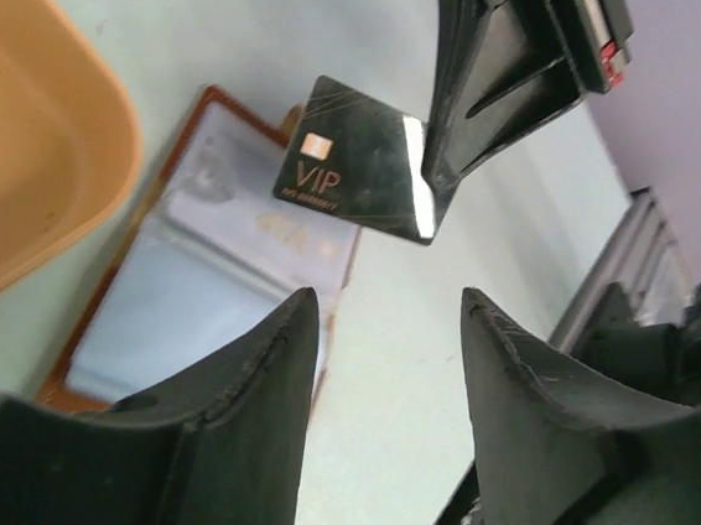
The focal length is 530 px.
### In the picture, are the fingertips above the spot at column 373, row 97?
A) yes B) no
B)

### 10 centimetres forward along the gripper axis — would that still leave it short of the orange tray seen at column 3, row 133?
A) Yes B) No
B)

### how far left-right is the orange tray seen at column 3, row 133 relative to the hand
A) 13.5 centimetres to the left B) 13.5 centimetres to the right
A)

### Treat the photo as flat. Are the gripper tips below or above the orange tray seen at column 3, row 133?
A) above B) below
B)

